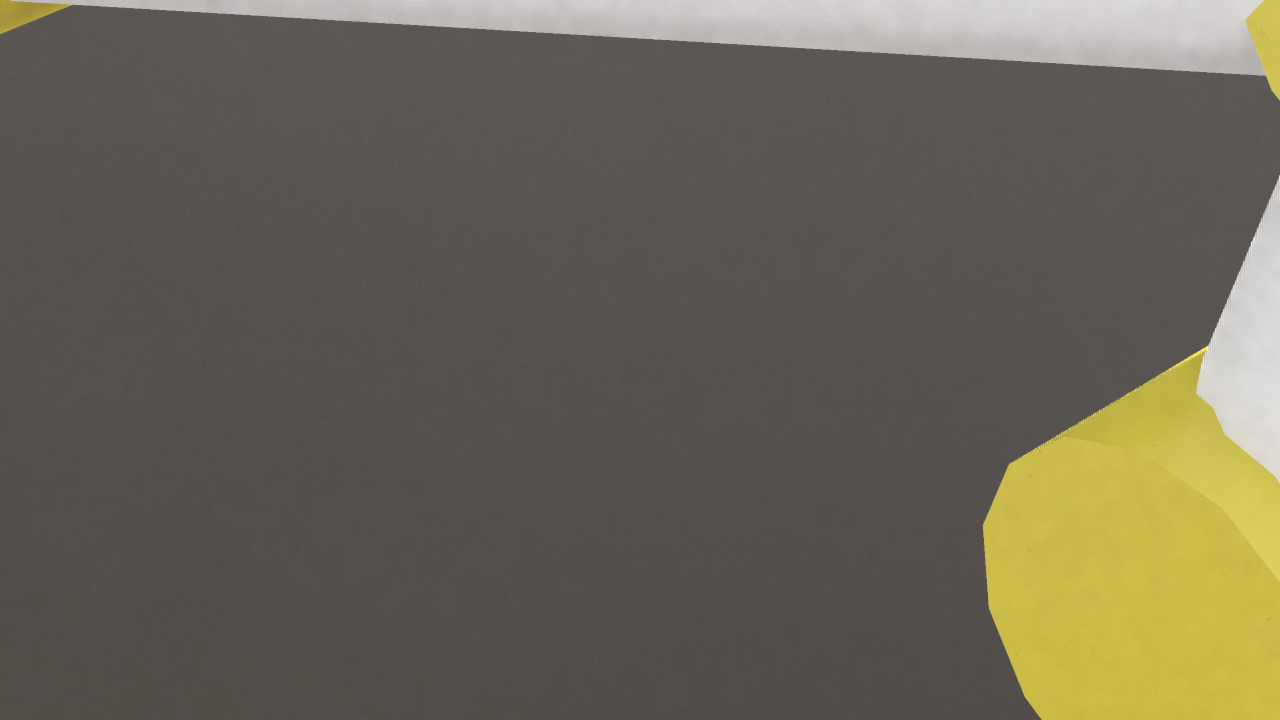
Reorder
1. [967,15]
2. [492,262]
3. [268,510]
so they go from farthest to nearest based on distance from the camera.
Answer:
[268,510] > [492,262] > [967,15]

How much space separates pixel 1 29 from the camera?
1.671ft

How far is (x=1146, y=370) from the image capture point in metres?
0.844

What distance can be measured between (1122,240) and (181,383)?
28.0cm

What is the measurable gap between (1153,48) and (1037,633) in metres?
0.103

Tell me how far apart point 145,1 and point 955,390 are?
419 millimetres

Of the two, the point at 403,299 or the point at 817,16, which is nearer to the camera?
the point at 817,16

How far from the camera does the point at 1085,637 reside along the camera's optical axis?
458mm

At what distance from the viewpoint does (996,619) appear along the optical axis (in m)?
0.473

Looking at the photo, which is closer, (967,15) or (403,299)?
(967,15)

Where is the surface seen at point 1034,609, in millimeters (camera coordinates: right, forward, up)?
(56, 465, -35)

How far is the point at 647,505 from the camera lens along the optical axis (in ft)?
3.019

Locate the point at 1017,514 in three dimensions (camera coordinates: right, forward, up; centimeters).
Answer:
(5.3, 45.9, -2.2)

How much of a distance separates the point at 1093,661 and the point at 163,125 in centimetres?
47.6

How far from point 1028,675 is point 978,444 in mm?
404

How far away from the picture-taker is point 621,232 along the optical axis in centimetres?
86.3

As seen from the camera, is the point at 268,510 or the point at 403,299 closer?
the point at 403,299

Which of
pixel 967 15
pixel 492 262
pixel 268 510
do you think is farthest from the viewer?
pixel 268 510

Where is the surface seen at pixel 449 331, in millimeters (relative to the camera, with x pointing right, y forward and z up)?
(-52, 900, 8)

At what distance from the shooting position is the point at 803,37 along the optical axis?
0.425m

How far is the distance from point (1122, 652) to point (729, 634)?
0.493 metres

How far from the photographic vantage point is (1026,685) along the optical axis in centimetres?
47.4

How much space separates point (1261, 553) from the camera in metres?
0.422
